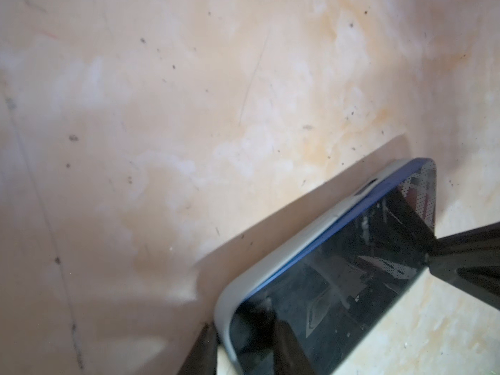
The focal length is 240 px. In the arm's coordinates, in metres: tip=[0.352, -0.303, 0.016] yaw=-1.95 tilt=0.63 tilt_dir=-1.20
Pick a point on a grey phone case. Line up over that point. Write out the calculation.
Grey phone case: at (305, 240)
Going straight down, the gripper lands at: (243, 338)
Gap right in the picture ≈ 0.030 m
Gap up in the picture ≈ 0.033 m
Picture right, in the arm's axes = (cos(yaw), sin(yaw)) = (cos(-1.95), sin(-1.95)) = (-0.370, -0.929)
Picture up, in the arm's axes = (-sin(yaw), cos(yaw)) = (0.929, -0.370)
Move = gap right · picture right + gap up · picture up = 0.030 · (-0.370, -0.929) + 0.033 · (0.929, -0.370) = (0.020, -0.040) m
New position = tip + move = (0.352, -0.303) + (0.020, -0.040) = (0.372, -0.343) m
Length of the move = √(0.020² + (-0.040)²) = 0.045 m
Lined up before moving (within 0.02 m)? 0.045 ≥ 0.02, so no
